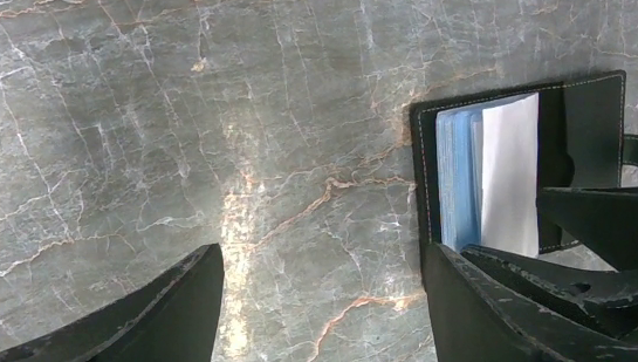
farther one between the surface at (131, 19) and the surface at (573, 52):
the surface at (573, 52)
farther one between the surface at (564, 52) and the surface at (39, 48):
the surface at (564, 52)
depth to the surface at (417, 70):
25.2cm
